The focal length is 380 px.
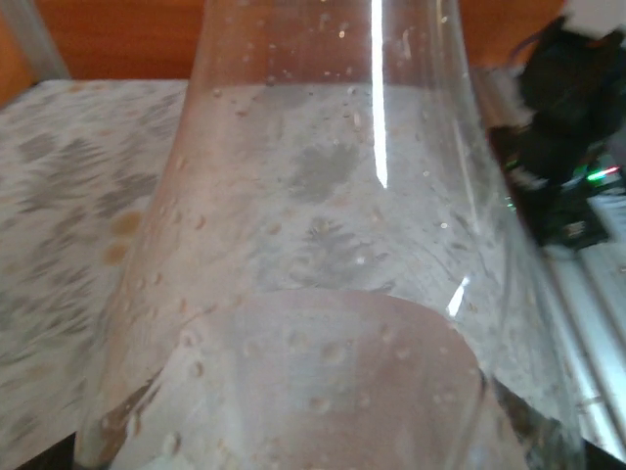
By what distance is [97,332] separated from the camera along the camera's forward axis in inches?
11.95

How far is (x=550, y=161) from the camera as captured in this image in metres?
0.36

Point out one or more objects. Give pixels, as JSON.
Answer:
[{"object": "clear bottle", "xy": [341, 245]}]

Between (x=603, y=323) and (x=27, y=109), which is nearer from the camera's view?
(x=603, y=323)

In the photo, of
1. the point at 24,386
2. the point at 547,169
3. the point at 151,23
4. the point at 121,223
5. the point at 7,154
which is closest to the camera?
the point at 24,386

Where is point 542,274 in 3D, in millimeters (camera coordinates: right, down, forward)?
(198, 35, 327)

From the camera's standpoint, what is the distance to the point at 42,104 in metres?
0.60

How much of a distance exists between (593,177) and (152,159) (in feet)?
1.66

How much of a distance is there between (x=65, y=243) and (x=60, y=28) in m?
0.50

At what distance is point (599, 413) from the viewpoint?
0.805 feet

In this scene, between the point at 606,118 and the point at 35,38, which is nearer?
the point at 606,118

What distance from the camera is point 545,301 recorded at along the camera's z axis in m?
0.31

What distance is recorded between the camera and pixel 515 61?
2.063ft

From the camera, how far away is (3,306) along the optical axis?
32.5 centimetres

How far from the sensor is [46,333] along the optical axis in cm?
30.5

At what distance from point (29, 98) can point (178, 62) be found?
0.808 feet

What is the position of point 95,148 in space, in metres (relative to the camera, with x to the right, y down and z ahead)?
(-0.289, -0.114, 0.502)

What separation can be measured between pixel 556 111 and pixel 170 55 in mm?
608
